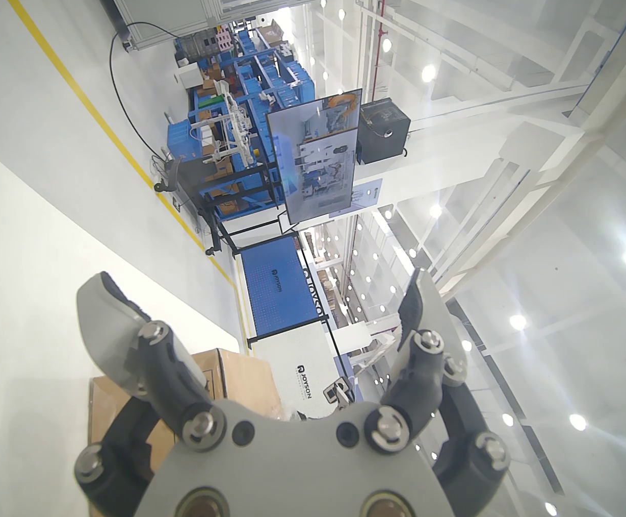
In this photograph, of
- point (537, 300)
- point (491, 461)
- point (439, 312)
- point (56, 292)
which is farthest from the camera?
point (537, 300)

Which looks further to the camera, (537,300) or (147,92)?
(537,300)

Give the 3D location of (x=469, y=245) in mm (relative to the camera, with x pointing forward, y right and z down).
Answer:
(4751, 2973, -242)

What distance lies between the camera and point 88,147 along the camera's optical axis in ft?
4.025

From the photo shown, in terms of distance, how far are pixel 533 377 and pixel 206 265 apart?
5.591m

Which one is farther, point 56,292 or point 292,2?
point 292,2

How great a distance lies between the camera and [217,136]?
314.2 cm

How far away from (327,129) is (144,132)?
161.2 centimetres

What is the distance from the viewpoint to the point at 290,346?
3159 millimetres

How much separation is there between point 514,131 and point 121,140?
499.2cm

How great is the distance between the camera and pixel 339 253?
6.382 m

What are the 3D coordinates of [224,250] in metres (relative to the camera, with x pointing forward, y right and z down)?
(3.585, -1.325, -0.114)

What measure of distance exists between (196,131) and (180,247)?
1651 millimetres

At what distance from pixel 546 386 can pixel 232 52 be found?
25.852 feet

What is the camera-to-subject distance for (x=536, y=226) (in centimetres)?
418.8

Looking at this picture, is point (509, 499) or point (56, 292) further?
point (509, 499)

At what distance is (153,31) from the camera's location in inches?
76.87

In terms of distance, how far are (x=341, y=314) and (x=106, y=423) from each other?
6486 mm

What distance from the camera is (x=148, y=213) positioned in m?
1.699

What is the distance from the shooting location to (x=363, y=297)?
6874 millimetres

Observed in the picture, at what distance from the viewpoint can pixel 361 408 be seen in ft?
0.209

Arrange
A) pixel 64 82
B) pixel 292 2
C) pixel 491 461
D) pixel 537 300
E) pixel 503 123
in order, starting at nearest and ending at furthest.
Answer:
1. pixel 491 461
2. pixel 64 82
3. pixel 292 2
4. pixel 503 123
5. pixel 537 300

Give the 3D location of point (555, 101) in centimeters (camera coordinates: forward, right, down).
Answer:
(365.1, 377.8, -243.9)
